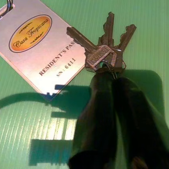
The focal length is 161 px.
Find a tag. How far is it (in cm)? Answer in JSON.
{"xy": [34, 43], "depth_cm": 11.6}
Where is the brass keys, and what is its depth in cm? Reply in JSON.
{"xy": [102, 44], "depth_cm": 11.5}
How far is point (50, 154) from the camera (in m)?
0.098
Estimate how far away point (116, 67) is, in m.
0.108
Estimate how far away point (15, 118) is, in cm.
10.3
